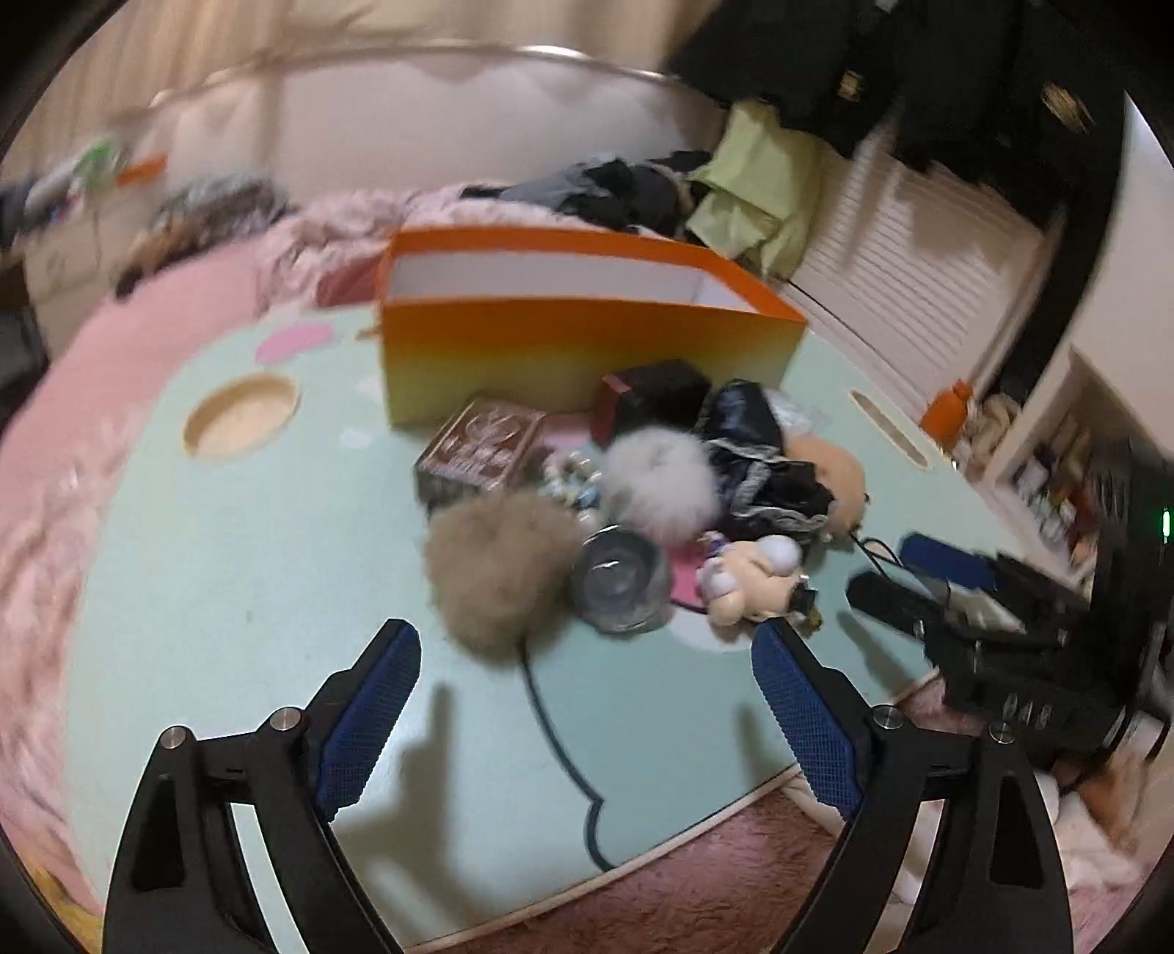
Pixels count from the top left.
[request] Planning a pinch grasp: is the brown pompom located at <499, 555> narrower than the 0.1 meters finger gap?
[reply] Yep.
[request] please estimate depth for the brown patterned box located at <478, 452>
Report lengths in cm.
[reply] The z-distance from the camera to the brown patterned box located at <478, 452> is 17.5 centimeters.
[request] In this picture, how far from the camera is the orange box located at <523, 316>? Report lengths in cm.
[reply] Seen from the camera, the orange box located at <523, 316> lies at a depth of 18.2 centimeters.
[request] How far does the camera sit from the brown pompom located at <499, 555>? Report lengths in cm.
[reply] The estimated depth of the brown pompom located at <499, 555> from the camera is 13.3 centimeters.
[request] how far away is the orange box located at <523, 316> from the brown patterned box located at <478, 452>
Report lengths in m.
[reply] From the brown patterned box located at <478, 452> to the orange box located at <523, 316> it is 0.062 meters.
